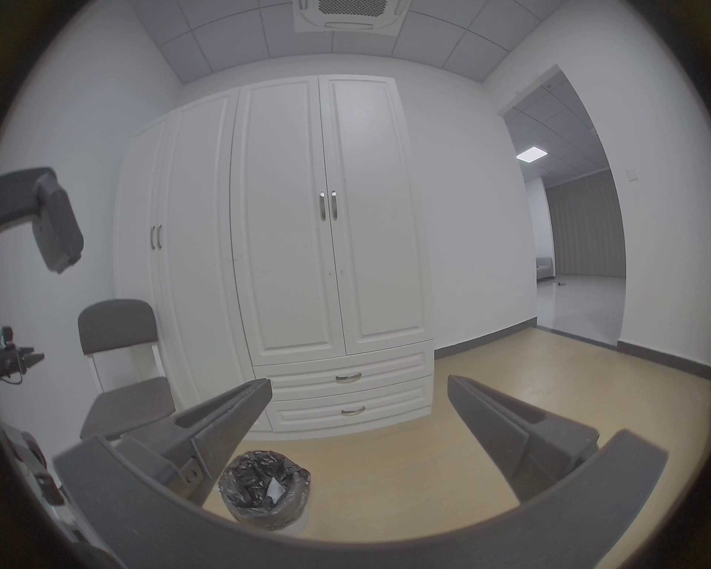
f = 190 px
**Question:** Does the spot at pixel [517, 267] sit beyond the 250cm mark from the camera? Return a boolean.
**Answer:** false

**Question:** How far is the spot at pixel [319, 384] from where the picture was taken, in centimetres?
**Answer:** around 75cm

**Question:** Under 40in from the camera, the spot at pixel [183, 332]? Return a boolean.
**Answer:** true

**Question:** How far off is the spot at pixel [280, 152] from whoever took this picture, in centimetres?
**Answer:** around 65cm

